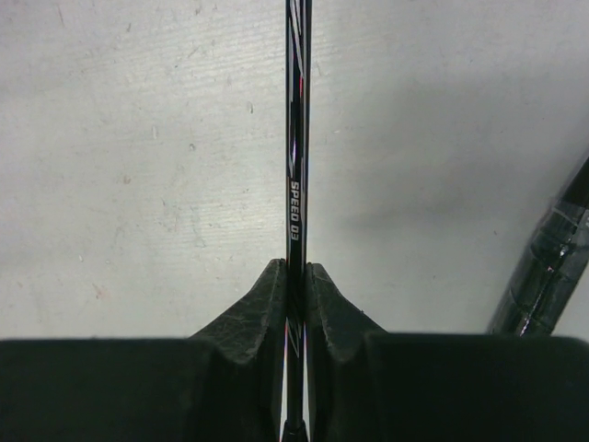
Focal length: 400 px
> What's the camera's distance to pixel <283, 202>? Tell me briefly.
21.3 centimetres, roughly.
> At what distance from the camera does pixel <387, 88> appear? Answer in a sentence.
The camera is 18.9 centimetres from pixel <387, 88>.
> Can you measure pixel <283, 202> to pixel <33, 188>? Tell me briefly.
Estimated: 14.7 centimetres.
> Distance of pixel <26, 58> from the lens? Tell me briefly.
Approximately 20.8 centimetres.
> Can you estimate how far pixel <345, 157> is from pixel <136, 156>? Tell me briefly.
Roughly 11.2 centimetres in a straight line.
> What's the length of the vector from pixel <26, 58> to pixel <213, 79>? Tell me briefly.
Approximately 10.1 centimetres.
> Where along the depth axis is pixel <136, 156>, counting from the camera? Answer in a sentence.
It's 21.7 centimetres away.
